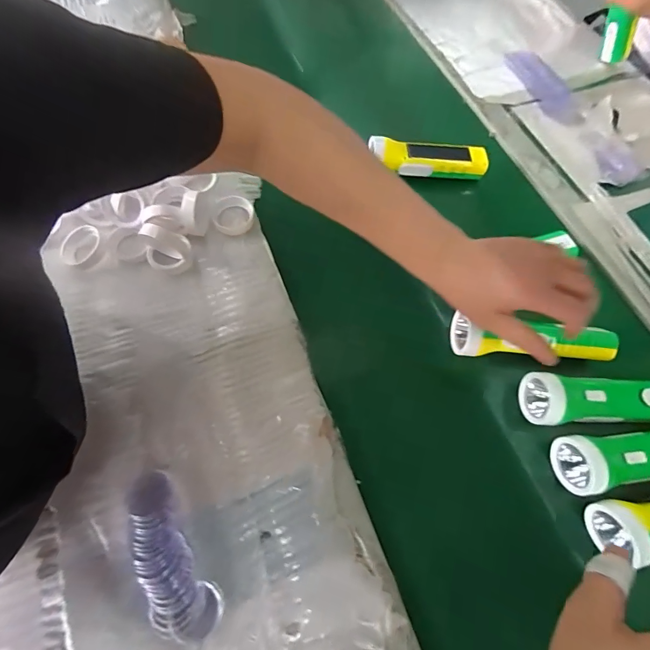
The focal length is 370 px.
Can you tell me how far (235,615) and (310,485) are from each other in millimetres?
120

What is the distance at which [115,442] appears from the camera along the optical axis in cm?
36.9

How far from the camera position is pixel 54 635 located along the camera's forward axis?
30.5 centimetres

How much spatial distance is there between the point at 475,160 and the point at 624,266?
24.0 cm

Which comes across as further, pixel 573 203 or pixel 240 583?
pixel 573 203

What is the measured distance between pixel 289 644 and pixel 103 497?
213 mm

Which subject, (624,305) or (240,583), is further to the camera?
(624,305)

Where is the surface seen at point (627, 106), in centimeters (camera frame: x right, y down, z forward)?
(51.0, -36.9, 61.9)

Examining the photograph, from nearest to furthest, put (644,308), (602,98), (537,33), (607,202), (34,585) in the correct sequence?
(34,585), (644,308), (607,202), (602,98), (537,33)

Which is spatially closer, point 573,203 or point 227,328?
point 227,328

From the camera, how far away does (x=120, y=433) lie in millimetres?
373

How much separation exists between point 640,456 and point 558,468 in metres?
0.070

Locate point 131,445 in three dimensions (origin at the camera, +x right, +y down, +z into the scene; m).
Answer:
(-0.195, 0.121, 0.368)

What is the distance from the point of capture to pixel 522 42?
663 millimetres

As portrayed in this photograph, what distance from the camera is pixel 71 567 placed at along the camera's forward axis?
32.3cm

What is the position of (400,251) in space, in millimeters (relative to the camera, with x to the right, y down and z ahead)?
(67, -65, 327)

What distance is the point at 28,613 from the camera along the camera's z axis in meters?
0.310

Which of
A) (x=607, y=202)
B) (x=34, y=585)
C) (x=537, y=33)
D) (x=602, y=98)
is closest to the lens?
(x=34, y=585)

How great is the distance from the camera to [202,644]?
0.306 metres

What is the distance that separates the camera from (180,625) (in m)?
0.306

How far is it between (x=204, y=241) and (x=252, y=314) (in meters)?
0.119

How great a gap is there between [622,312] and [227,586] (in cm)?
55.2

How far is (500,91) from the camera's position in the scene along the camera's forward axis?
613 mm
